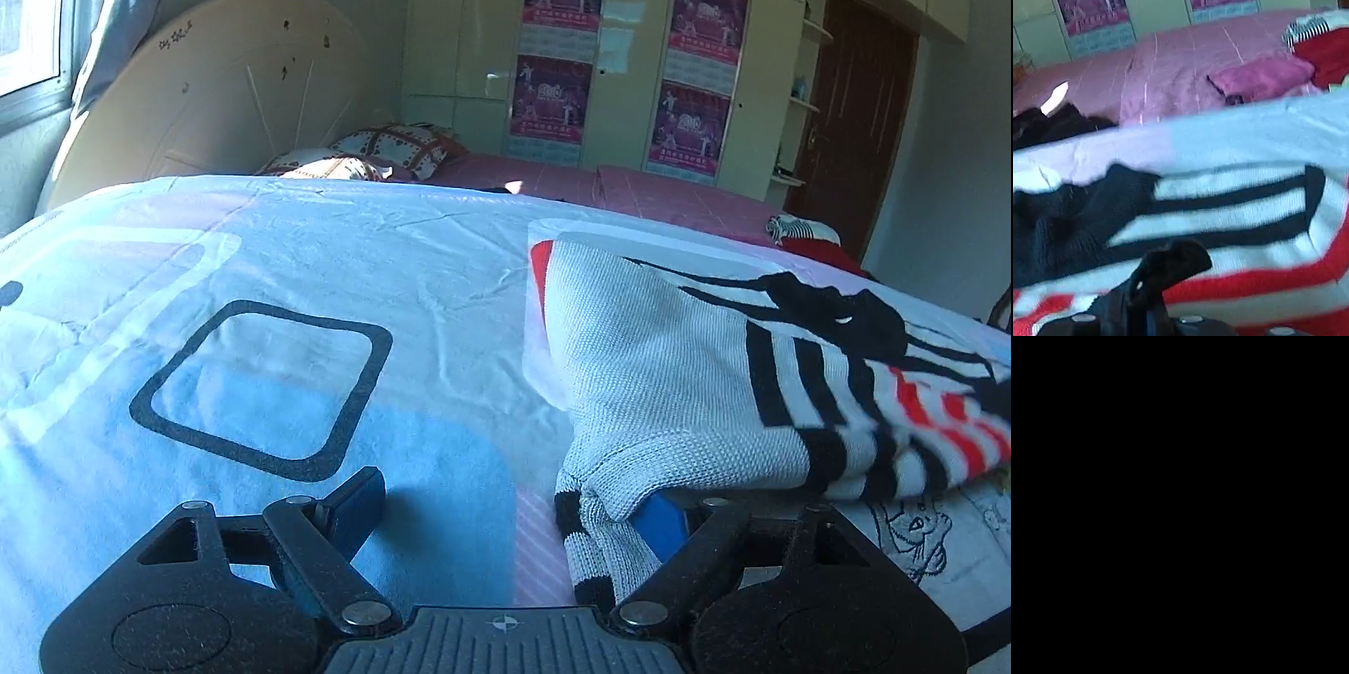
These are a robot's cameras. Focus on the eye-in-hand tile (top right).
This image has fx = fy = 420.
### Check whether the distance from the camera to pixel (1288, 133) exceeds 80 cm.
No.

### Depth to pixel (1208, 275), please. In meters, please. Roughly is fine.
Approximately 0.22 m.

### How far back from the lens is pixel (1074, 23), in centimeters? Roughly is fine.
The depth is 230 cm.

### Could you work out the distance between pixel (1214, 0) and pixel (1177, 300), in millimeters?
Approximately 2318 mm.

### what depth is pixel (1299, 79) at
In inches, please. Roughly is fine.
It's roughly 40 in from the lens.

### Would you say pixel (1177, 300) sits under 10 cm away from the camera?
No.

